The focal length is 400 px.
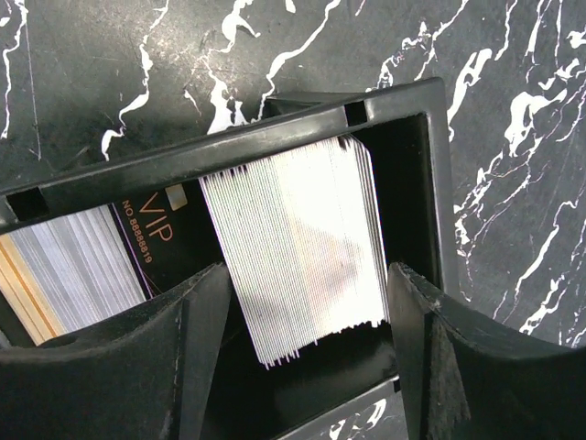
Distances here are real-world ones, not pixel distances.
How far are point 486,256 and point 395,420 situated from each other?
0.451ft

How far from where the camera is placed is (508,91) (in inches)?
9.17

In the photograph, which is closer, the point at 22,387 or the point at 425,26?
the point at 22,387

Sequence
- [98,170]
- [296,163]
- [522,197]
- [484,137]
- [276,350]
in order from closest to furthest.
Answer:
1. [98,170]
2. [296,163]
3. [276,350]
4. [484,137]
5. [522,197]

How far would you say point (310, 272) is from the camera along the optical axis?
0.488 ft

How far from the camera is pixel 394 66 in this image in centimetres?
20.4

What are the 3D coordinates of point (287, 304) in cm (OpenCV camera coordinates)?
(-0.2, 3.2, 15.1)

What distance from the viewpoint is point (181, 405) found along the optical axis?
100 mm

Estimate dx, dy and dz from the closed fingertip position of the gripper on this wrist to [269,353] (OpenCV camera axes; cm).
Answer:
(-1.4, 3.3, 0.7)

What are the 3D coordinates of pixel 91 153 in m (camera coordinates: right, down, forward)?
(-0.083, -0.027, 0.171)

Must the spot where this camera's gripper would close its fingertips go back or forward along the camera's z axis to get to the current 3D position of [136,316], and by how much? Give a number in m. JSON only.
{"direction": "back", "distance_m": 0.055}

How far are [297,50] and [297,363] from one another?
141mm

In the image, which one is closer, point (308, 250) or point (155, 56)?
point (308, 250)

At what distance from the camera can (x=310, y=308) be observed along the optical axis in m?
0.15

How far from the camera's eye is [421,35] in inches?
8.03

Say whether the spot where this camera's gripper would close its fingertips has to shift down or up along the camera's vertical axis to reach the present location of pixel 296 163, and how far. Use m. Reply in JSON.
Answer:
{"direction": "up", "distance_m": 0.038}

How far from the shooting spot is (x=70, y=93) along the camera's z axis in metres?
0.16

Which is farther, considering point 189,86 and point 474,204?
point 474,204

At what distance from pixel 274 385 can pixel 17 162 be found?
0.14 metres

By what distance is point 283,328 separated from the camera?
15.4 cm

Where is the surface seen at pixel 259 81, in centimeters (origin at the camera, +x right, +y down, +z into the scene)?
(-1.5, -6.4, 18.5)

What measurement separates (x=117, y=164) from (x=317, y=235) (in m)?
0.07

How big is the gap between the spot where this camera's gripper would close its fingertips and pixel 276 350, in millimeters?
35

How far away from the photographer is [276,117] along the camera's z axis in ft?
0.38

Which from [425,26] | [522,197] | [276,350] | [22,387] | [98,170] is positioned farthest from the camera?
[522,197]

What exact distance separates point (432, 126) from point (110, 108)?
5.05 inches

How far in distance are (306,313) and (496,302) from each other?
199mm
